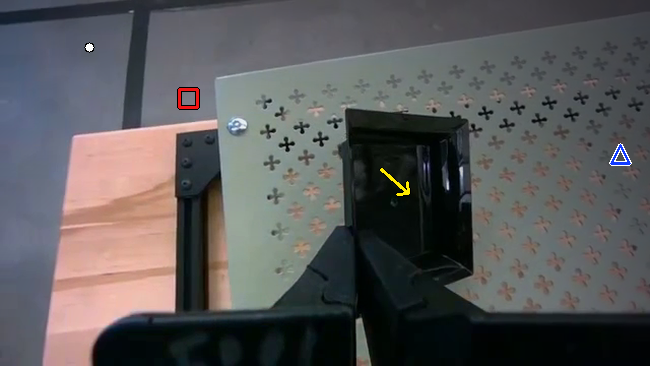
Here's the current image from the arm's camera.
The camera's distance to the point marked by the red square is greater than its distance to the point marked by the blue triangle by 112.1 cm.
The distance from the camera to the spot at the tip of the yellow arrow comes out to 13.3 cm.
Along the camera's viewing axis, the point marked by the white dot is 137.3 cm out.
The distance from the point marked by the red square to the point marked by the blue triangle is 134.8 cm.
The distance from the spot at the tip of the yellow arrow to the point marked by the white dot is 172.1 cm.
